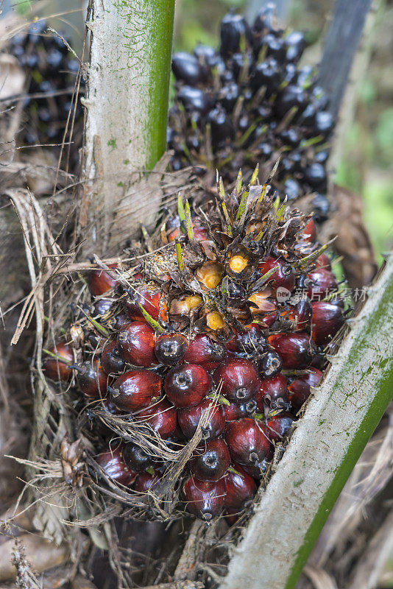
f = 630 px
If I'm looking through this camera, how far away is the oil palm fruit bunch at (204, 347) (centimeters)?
43.5 cm

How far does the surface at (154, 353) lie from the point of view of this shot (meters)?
0.439 m

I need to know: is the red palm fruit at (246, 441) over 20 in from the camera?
no

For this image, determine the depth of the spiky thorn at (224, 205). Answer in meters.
0.456 m

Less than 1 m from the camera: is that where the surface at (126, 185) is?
yes

